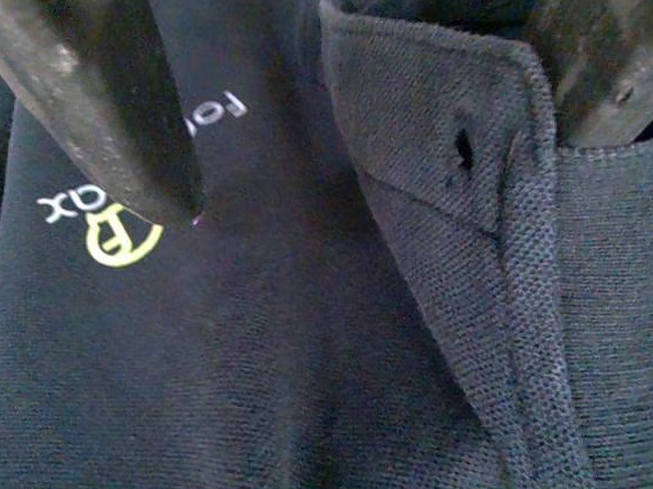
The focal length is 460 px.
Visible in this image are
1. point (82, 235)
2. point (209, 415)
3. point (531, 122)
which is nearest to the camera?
point (531, 122)

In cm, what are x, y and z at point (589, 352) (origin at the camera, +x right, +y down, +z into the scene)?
(4.3, 1.8, 7.7)

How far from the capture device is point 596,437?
0.074 metres

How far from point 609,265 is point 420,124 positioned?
40mm

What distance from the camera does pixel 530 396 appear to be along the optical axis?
7.4 centimetres

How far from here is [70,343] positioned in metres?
0.110

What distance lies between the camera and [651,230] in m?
0.077

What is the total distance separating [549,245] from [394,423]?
0.041 metres

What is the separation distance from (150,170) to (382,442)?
0.063 meters

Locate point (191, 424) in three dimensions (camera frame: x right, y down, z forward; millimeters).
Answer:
(-28, 37, 92)

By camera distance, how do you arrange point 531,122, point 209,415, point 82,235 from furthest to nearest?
point 82,235 > point 209,415 > point 531,122

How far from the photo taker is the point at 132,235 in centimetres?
12.6

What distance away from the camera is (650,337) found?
0.262 ft

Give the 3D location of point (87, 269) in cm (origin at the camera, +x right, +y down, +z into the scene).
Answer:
(-6.5, 0.7, 12.3)

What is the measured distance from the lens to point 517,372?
0.244ft

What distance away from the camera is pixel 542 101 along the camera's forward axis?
68 mm

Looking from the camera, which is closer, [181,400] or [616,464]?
[616,464]

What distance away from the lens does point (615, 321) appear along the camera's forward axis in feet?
0.259

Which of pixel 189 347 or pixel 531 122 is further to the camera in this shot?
pixel 189 347

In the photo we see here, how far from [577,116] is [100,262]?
11.5 centimetres

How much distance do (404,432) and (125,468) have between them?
0.184 ft

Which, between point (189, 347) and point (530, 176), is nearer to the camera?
point (530, 176)
